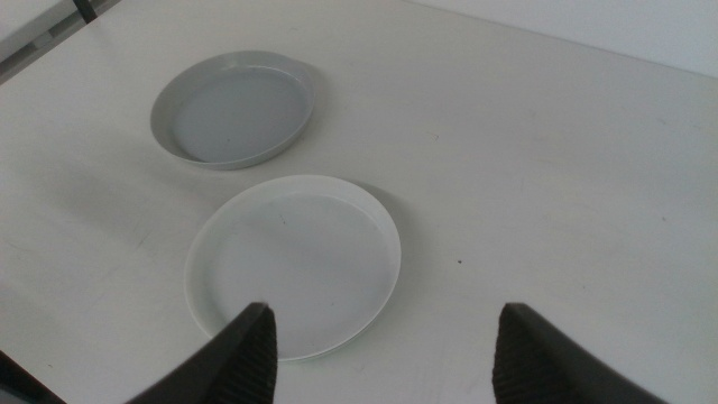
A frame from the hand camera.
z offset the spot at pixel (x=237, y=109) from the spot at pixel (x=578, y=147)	9 cm
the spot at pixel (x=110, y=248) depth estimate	49 cm
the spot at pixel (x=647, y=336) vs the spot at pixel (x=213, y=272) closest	The spot at pixel (x=647, y=336)
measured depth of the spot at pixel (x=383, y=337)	41 cm
